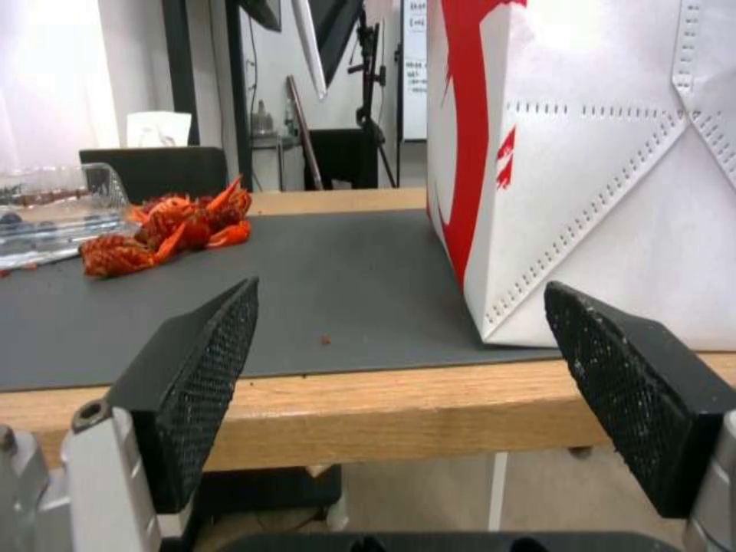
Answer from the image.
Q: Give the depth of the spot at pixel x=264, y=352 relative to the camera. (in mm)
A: 217 mm
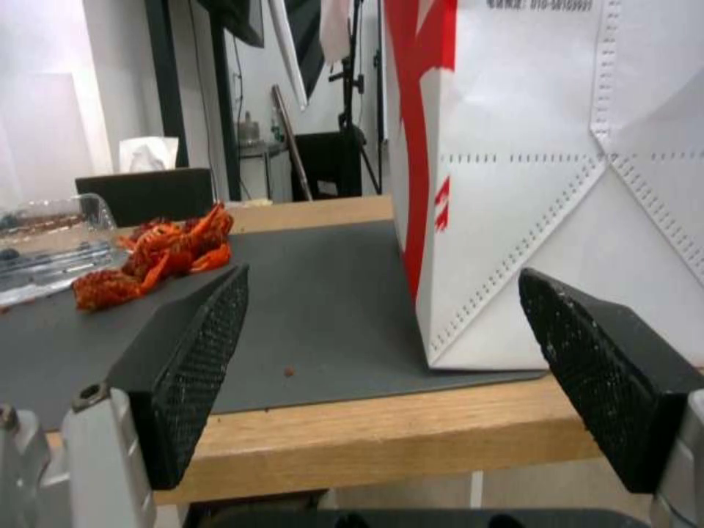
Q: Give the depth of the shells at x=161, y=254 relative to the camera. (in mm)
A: 415 mm
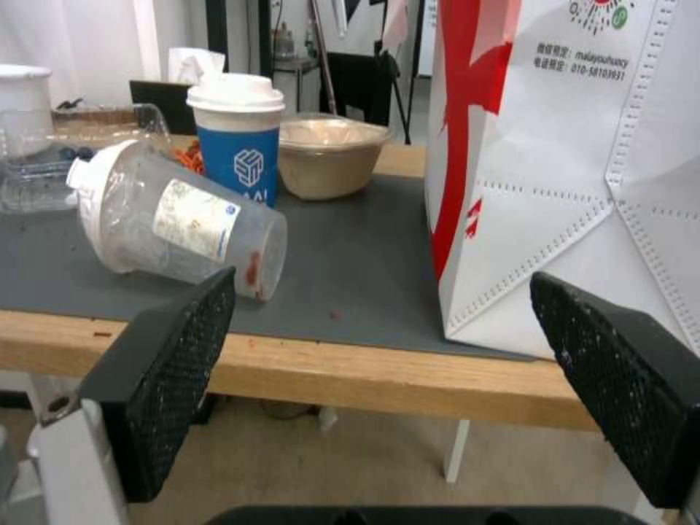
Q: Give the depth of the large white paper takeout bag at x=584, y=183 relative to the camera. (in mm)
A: 213 mm
